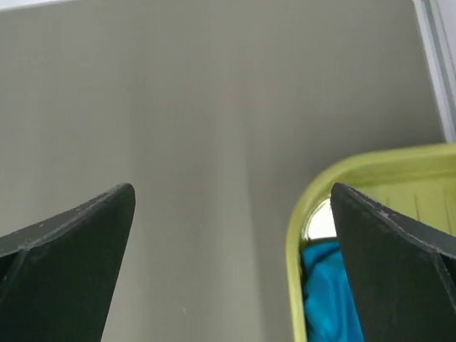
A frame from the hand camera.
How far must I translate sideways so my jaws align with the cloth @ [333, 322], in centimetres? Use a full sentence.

Lining my fingers up with the cloth @ [333, 322] takes a sideways move of 9.0 cm to the right.

